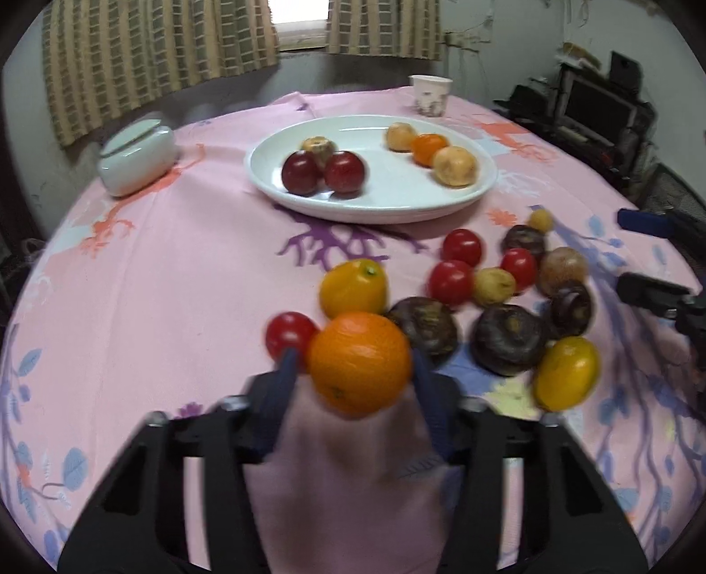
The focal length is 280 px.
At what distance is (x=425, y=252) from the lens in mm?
188

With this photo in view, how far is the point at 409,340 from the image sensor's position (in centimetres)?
12.7

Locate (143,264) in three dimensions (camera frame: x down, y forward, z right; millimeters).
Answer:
(-18, 185, -180)

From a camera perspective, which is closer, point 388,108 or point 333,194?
point 333,194

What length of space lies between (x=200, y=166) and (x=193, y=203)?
108 millimetres

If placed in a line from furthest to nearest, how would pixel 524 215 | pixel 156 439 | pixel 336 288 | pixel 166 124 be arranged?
pixel 166 124 → pixel 524 215 → pixel 336 288 → pixel 156 439

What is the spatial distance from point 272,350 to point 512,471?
5.29 inches

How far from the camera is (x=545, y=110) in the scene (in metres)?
0.85

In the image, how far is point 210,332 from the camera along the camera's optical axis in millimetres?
151

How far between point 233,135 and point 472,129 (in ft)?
1.28

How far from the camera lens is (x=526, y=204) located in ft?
0.79

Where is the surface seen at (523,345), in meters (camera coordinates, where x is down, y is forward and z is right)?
(0.031, 0.121, 0.089)

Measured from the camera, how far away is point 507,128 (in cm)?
38.4

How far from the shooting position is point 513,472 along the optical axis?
94mm

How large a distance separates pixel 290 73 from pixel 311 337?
1031mm

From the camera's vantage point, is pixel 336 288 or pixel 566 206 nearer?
pixel 336 288

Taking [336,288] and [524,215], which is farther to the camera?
[524,215]

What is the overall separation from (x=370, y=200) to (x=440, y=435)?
195 mm

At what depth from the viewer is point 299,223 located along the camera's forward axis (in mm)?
199

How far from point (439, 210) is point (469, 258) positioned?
40 millimetres

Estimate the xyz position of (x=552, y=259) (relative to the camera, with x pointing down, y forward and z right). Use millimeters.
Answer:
(-18, 150, 136)

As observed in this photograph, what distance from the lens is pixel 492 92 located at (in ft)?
3.26

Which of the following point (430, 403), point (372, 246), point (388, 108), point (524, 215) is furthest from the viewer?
point (388, 108)
